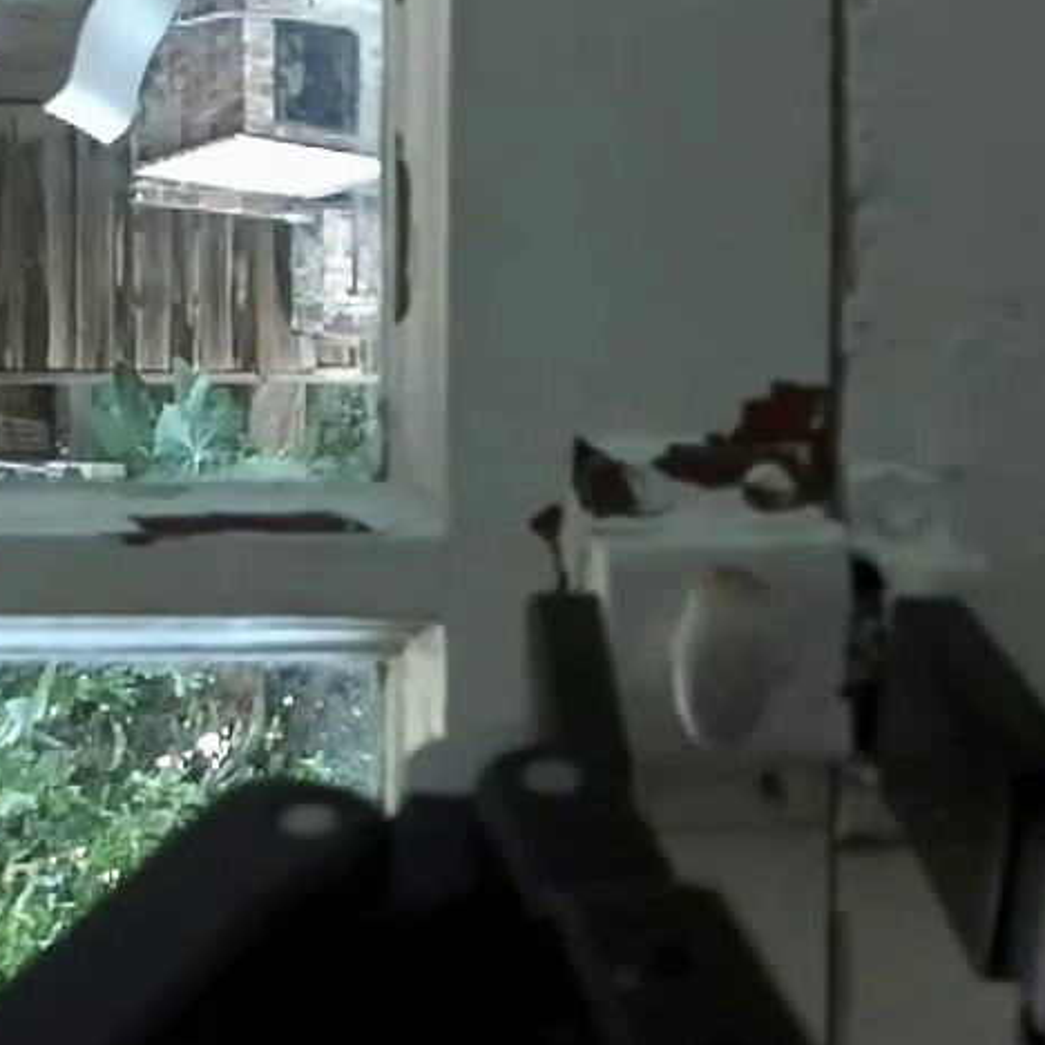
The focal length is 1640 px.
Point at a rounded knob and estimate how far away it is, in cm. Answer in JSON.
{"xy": [720, 641], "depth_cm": 17.6}
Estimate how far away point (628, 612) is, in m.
0.184
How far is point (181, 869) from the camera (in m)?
0.112
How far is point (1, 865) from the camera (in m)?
3.060
